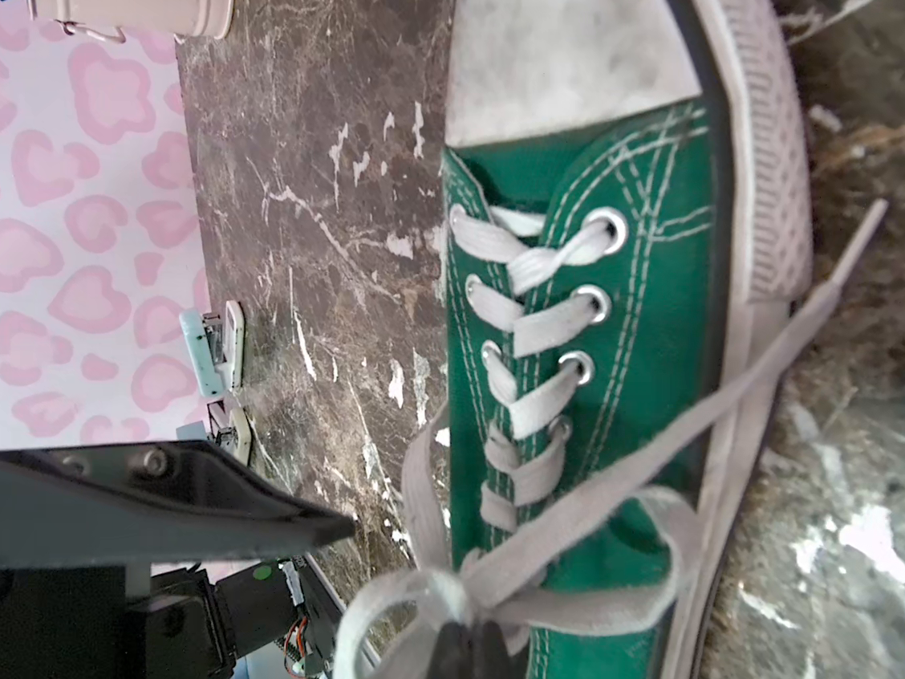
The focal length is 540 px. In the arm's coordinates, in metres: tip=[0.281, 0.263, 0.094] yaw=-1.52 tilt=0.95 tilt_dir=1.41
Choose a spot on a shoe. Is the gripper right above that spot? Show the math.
Shoe: pixel (626, 328)
Spot straight below the gripper: (653, 533)
Offset right in the picture ≈ -0.012 m
Offset up in the picture ≈ 0.044 m
Picture right, in the arm's axes = (cos(yaw), sin(yaw)) = (cos(-1.52), sin(-1.52)) = (0.051, -0.999)
Picture up, in the arm's axes = (-sin(yaw), cos(yaw)) = (0.999, 0.051)
Move = offset right × picture right + offset up × picture up = -0.012 × (0.051, -0.999) + 0.044 × (0.999, 0.051) = (0.043, 0.014) m
Goal = tip + move = (0.281, 0.263) + (0.043, 0.014) = (0.324, 0.277) m
Distance to move = √(0.043² + 0.014²) = 0.045 m
Lined up (within 0.02 m)? 0.045 ≥ 0.02, so no
